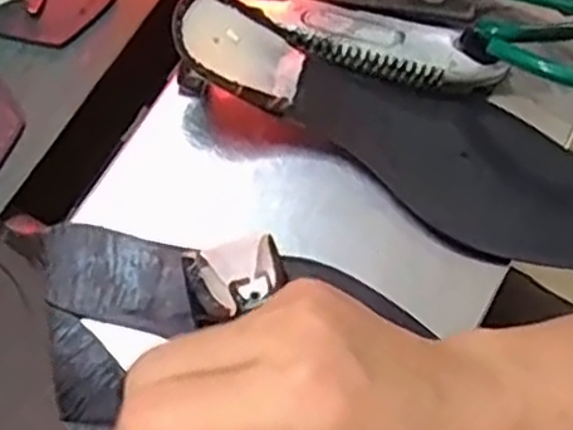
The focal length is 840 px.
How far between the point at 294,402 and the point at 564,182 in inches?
10.92

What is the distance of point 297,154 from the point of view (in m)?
0.43

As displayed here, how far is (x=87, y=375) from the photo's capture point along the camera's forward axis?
0.38 m

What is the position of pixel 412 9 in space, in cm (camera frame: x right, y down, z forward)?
(6.6, -10.8, 44.6)

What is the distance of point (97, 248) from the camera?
1.304 feet

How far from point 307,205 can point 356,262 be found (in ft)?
0.12

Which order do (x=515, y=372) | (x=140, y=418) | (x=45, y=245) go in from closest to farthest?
(x=140, y=418) → (x=515, y=372) → (x=45, y=245)

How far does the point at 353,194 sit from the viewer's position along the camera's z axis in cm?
42.5

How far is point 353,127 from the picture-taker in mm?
425

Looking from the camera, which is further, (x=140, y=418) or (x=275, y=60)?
(x=275, y=60)

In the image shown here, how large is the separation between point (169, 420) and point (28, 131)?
26.8cm

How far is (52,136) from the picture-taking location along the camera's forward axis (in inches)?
17.30

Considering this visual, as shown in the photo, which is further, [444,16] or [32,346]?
[444,16]

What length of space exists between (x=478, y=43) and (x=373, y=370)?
0.27 meters

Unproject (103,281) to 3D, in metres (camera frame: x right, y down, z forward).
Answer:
(-0.086, 0.031, 0.391)

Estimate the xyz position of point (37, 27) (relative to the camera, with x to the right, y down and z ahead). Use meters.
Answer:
(-0.139, -0.104, 0.460)

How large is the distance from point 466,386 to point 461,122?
226 mm

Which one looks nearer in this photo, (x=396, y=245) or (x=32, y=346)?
(x=32, y=346)

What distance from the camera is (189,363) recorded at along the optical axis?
8.79 inches

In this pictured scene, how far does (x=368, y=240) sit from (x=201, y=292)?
3.49 inches

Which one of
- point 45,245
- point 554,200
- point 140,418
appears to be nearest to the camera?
point 140,418

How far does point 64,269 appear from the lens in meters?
0.39

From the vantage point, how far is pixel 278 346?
0.718 ft
